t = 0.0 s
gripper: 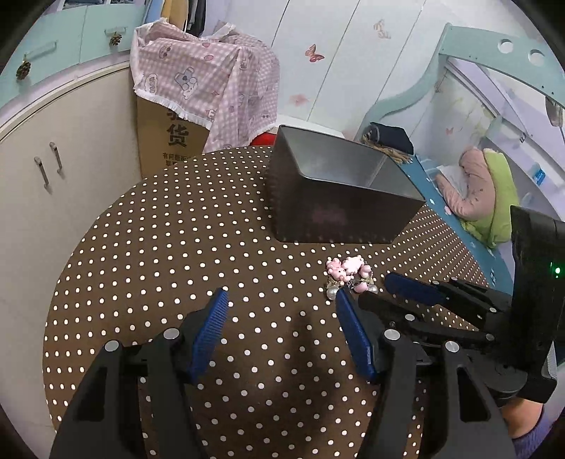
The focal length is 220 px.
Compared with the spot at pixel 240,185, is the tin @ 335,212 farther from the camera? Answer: no
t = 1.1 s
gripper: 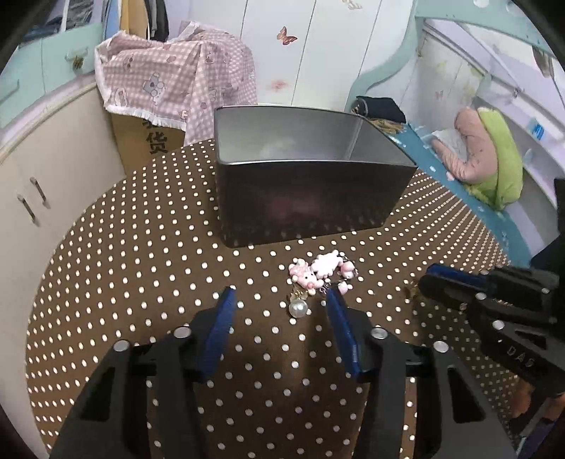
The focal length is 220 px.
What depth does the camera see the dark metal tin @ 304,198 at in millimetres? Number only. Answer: 131
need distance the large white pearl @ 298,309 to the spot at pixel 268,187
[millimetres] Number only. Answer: 70
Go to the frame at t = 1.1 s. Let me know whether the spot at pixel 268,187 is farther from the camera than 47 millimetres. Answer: yes
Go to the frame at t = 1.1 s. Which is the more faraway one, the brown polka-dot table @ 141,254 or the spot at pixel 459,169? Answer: spot at pixel 459,169
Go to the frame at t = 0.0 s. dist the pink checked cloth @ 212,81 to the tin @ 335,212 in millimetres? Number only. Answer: 689
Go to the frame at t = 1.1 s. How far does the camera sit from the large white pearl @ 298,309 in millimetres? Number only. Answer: 120
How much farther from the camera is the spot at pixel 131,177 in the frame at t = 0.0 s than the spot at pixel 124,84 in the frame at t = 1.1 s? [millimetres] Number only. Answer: 362
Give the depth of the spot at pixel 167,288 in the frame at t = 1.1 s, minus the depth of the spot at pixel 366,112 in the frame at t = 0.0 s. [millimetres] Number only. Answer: -1188
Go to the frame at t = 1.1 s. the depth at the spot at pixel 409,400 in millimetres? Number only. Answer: 93
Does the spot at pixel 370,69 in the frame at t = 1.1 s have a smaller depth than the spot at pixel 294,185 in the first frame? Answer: no
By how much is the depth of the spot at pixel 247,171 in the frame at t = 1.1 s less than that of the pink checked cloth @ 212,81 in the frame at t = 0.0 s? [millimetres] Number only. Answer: 459
